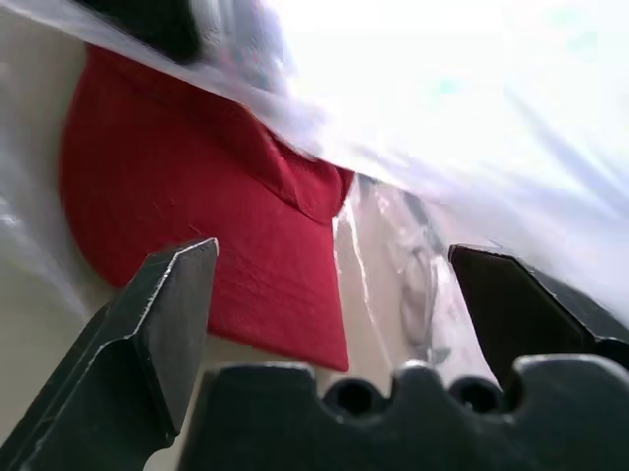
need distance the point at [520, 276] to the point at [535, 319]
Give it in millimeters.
8 millimeters

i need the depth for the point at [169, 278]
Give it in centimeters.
7.0 centimeters

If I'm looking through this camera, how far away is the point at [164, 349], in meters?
0.064 meters

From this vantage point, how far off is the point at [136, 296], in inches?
2.6 inches

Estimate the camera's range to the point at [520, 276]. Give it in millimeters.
74 millimeters

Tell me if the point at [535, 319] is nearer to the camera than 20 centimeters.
Yes

